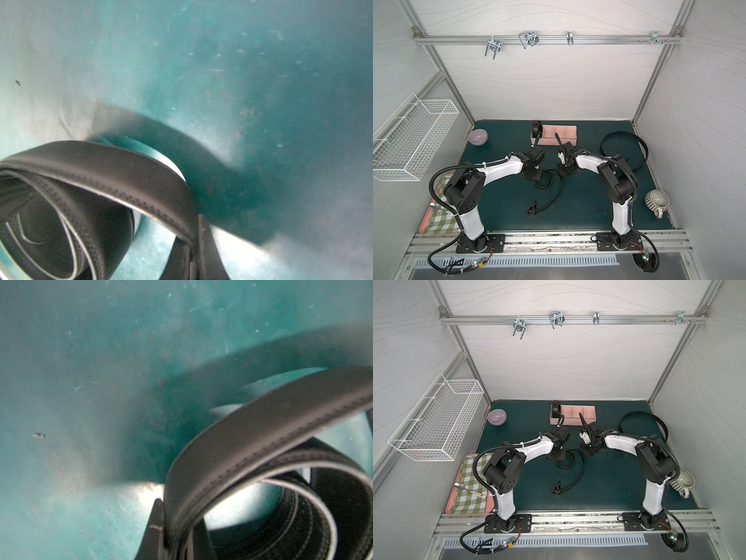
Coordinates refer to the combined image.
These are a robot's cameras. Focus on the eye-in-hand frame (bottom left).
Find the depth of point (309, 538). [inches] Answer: 4.6
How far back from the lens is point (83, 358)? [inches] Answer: 3.2
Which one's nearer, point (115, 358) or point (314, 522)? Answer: point (115, 358)
